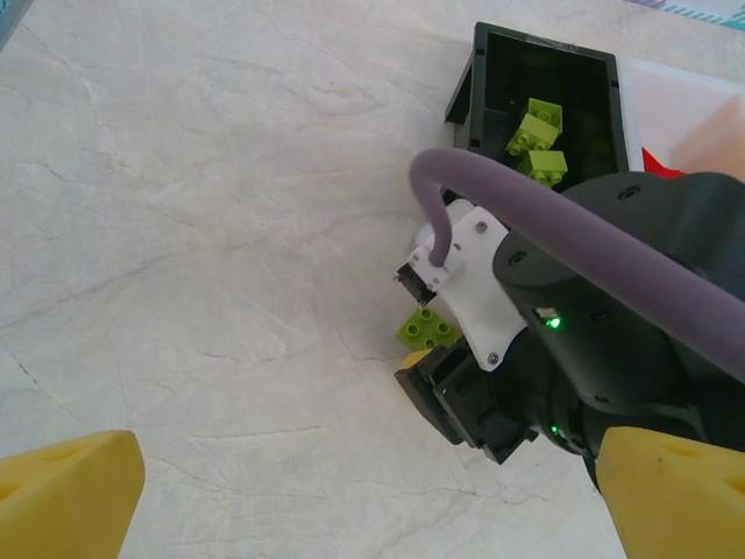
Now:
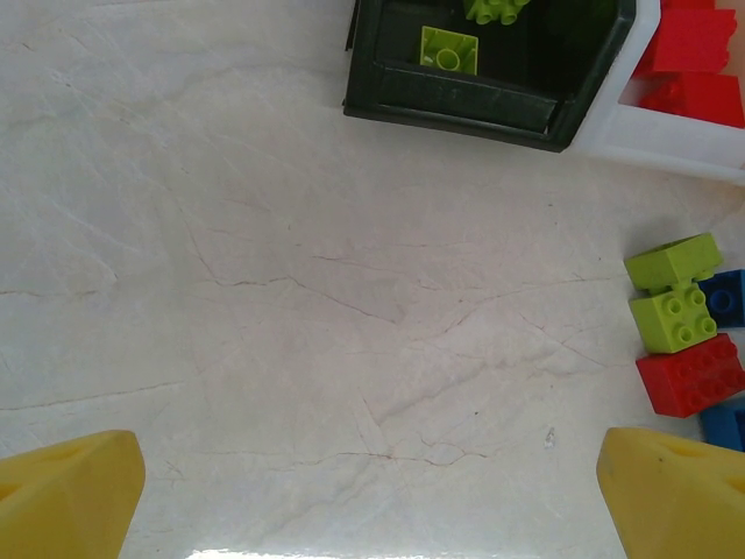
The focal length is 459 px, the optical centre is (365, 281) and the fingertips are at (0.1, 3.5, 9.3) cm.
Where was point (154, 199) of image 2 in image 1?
[311, 299]
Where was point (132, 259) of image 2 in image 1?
[297, 338]
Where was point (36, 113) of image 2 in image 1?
[241, 241]
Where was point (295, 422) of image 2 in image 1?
[405, 461]
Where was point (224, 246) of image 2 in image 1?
[357, 332]
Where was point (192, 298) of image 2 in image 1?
[336, 367]
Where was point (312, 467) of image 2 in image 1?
[418, 497]
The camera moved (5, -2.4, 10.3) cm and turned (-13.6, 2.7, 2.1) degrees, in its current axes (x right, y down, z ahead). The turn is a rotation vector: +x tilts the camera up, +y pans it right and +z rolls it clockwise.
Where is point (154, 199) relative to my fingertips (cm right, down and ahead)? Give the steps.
Match in image 1: (311, 299)
Lens distortion: small
With the camera's turn undone = (311, 299) rotated by (13.6, -2.7, -2.1) degrees = (286, 191)
Shift in x = 286 - 154 = 132 px
Pixels from centre = 286 - 365 = -79 px
Depth = (focal length * move right - pixels from centre * move ahead) / shift = (459 * 5 - (-79) * 10.3) / 132 = (2295 - (-813.7)) / 132 = 3108.7 / 132 = 23.6 cm
Right of the camera ~ -11.0 cm
Down from the camera ~ -4.2 cm
Offset = (right, down, depth) - fingertips = (-11.0, -4.2, 23.6) - (0.1, 3.5, 9.3) = (-11.1, -7.7, 14.3) cm
If I closed now, would that point be between the fingertips? no
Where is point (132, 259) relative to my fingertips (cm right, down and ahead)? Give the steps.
Match in image 1: (297, 338)
Lens distortion: small
With the camera's turn undone = (297, 338) rotated by (13.6, -2.7, -2.1) degrees = (275, 231)
Shift in x = 275 - 132 = 143 px
Pixels from centre = 275 - 365 = -90 px
Depth = (focal length * move right - pixels from centre * move ahead) / shift = (459 * 5 - (-90) * 10.3) / 143 = (2295 - (-927)) / 143 = 3222 / 143 = 22.5 cm
Right of the camera = (x - centre x) * depth / focal length = (132 - 365) * 22.5 / 459 = -11.4 cm
Down from the camera = (y - centre y) * depth / focal length = (259 - 281) * 22.5 / 459 = -1.1 cm
Offset = (right, down, depth) - fingertips = (-11.4, -1.1, 22.5) - (0.1, 3.5, 9.3) = (-11.5, -4.6, 13.2) cm
If I closed now, would that point be between the fingertips? no
